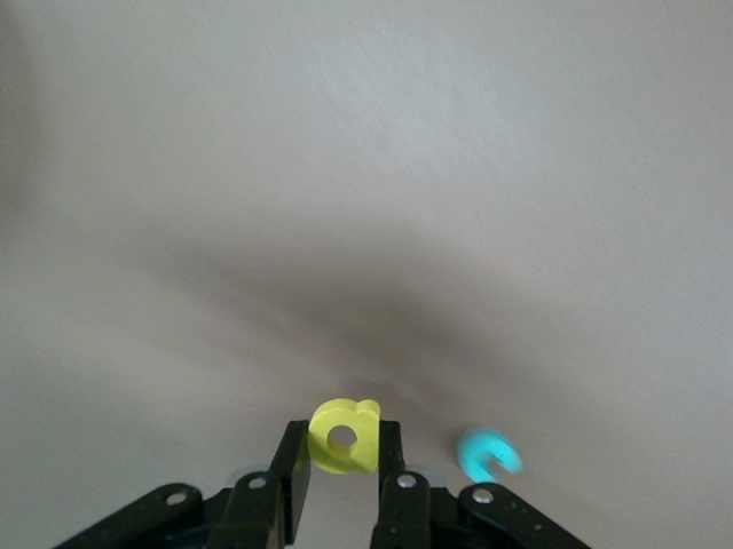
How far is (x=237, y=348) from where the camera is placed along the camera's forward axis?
21.0cm

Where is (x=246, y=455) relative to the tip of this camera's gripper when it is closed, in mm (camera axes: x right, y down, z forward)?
(-51, 26, 56)

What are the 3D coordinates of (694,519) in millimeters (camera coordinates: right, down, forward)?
(157, 117, 214)

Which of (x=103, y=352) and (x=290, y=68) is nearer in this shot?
(x=290, y=68)

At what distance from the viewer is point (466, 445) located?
0.208 m

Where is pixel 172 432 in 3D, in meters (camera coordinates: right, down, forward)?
(-0.098, 0.076, 0.220)

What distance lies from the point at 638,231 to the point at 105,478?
28.3cm

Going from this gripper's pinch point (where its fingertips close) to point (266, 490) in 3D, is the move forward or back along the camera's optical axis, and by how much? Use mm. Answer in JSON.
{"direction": "back", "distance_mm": 51}

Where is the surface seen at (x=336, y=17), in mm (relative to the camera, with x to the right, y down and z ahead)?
(-14, -107, 180)

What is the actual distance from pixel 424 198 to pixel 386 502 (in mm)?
125

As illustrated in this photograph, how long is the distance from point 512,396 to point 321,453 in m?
0.101

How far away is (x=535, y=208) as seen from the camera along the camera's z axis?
19.1 centimetres

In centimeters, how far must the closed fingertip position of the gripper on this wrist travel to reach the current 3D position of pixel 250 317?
7.6

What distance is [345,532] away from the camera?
8.87 inches

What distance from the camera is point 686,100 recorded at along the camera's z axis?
0.588 ft

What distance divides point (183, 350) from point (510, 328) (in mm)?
153

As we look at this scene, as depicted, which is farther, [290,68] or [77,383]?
[77,383]

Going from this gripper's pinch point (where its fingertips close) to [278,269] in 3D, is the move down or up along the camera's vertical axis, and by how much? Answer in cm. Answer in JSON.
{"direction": "up", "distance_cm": 6.7}

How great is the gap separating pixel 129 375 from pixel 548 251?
0.672 ft

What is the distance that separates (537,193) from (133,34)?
0.185 m

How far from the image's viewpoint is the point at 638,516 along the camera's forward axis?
21.5 centimetres

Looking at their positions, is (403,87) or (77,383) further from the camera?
(77,383)

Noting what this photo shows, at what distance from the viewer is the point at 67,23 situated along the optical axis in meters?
0.187

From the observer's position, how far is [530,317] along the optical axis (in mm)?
200

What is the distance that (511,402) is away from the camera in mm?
208
